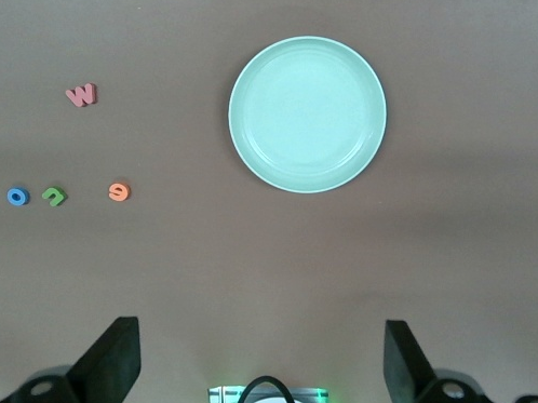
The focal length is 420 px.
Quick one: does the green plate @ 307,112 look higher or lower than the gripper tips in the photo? In the photo, the green plate @ 307,112 appears higher than the gripper tips.
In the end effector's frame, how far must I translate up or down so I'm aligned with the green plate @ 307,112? It's 0.099 m up.
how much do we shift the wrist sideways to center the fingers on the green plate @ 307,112 It's 0.033 m to the right.
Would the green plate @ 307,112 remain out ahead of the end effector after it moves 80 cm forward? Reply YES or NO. NO
